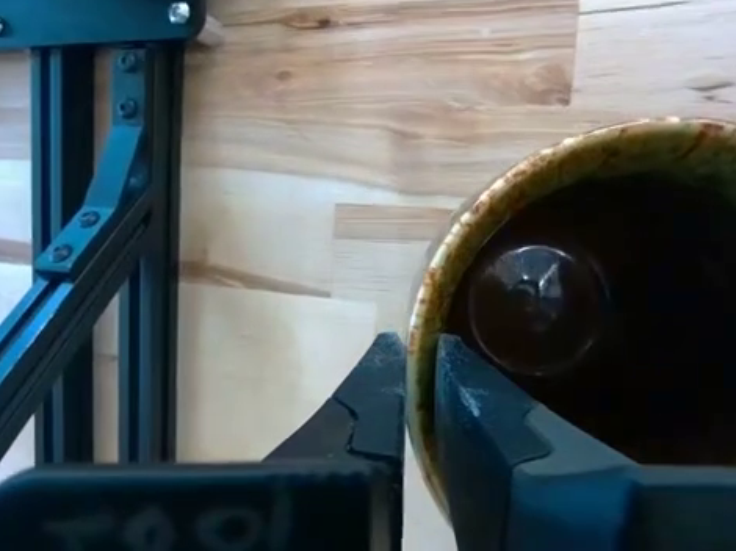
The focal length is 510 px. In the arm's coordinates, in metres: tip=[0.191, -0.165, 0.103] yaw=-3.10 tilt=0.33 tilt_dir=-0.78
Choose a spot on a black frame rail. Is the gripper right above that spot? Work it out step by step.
Black frame rail: pixel (107, 205)
Where the gripper would land: (461, 290)
Gap right in the picture ≈ -0.147 m
Gap up in the picture ≈ 0.038 m
Picture right, in the arm's axes = (cos(yaw), sin(yaw)) = (cos(-3.10), sin(-3.10)) = (-0.999, -0.042)
Picture up, in the arm's axes = (-sin(yaw), cos(yaw)) = (0.042, -0.999)
Move = gap right * picture right + gap up * picture up = -0.147 * (-0.999, -0.042) + 0.038 * (0.042, -0.999) = (0.148, -0.032) m
Target = tip + move = (0.191, -0.165) + (0.148, -0.032) = (0.339, -0.197) m
Distance to move = sqrt(0.148^2 + (-0.032)^2) = 0.151 m
Lined up (within 0.02 m)? 0.151 >= 0.02, so no
